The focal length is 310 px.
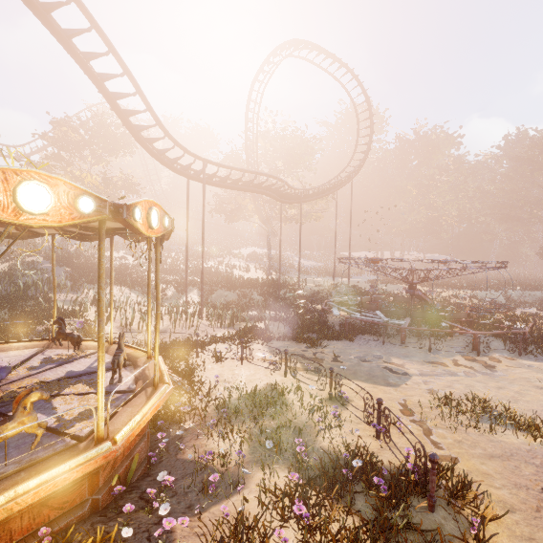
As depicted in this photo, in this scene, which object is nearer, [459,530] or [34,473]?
[34,473]

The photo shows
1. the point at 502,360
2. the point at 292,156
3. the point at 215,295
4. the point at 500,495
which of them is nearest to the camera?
the point at 500,495

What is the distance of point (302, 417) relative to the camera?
8287 millimetres

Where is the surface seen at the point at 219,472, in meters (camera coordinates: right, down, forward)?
(-1.05, 4.01, 6.17)

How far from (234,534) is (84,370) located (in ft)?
17.3

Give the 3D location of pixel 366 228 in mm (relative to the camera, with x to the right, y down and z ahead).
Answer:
(23713, -11006, 77274)

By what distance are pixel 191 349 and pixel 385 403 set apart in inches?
304

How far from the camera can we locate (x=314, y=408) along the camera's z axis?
8666 millimetres

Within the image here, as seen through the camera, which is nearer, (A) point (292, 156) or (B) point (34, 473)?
(B) point (34, 473)

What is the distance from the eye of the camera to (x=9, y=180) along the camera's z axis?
3.27 meters

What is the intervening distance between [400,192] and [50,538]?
79.0 meters

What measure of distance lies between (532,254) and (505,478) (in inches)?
3191

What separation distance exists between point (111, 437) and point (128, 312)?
48.4ft

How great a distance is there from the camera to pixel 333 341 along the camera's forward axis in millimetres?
15585

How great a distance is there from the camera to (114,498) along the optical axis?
17.3 ft

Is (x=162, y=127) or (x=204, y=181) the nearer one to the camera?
(x=162, y=127)

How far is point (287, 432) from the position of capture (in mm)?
7693

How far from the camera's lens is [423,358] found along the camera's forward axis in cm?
1344

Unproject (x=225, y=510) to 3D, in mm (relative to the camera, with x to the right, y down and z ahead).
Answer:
(-747, 3806, 4938)

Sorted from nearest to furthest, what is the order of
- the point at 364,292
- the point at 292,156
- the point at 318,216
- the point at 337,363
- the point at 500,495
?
the point at 500,495
the point at 337,363
the point at 364,292
the point at 292,156
the point at 318,216

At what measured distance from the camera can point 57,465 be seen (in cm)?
399

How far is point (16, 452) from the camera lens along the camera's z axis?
4.43 metres

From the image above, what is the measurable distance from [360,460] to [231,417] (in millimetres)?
3731
